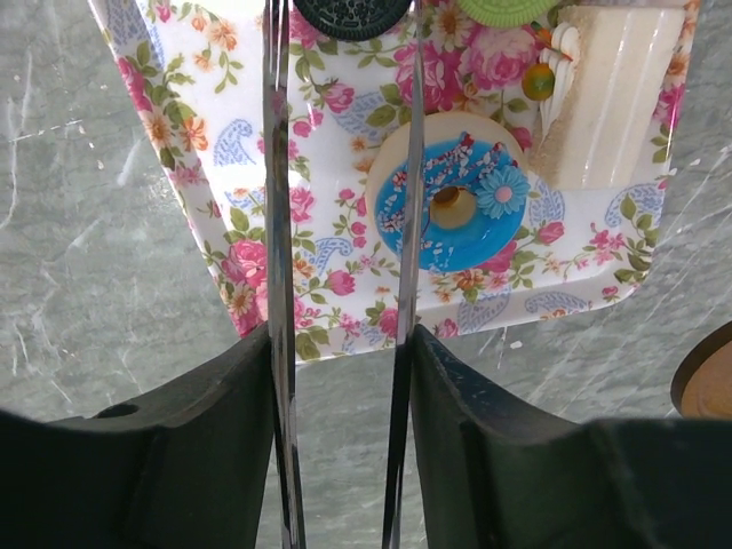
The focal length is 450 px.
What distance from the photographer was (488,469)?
0.053 metres

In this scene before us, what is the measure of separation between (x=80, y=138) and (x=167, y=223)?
50 mm

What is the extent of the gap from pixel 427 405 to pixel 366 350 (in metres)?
0.141

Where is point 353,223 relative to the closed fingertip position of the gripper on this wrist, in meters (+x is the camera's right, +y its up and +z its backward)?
(0.001, 0.044, -0.068)

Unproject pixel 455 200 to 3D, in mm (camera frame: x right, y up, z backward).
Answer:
(38, 32, -186)

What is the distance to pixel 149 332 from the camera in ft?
0.823

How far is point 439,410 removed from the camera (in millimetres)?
87

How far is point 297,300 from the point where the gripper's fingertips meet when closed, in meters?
0.096

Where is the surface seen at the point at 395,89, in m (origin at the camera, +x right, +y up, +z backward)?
(0.013, 0.078, -0.185)

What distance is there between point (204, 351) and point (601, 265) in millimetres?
227

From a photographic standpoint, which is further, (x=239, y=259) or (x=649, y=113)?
(x=239, y=259)

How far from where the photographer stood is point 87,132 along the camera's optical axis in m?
0.191

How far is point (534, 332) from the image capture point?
10.46 inches

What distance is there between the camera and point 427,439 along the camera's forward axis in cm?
10.3

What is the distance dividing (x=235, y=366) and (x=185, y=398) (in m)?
0.018

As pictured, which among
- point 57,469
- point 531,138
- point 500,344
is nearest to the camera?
point 57,469

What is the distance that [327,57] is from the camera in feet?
0.581

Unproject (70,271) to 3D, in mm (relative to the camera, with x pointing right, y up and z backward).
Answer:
(-151, 3, -227)

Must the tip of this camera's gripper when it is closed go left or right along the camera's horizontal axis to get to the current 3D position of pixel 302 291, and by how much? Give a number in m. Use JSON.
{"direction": "left", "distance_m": 0.027}

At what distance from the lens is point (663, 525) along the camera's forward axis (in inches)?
1.16

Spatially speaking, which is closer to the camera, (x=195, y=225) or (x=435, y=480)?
(x=435, y=480)

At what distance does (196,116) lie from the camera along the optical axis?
0.187 m

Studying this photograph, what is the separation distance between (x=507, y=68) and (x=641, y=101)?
2.03 inches

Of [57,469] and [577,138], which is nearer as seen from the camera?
[57,469]

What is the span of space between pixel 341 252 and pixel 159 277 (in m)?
0.096

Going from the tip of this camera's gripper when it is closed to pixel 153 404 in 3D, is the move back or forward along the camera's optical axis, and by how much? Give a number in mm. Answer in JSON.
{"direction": "back", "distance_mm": 70}

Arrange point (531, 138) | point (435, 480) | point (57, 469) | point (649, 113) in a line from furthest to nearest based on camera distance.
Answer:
point (531, 138), point (649, 113), point (435, 480), point (57, 469)
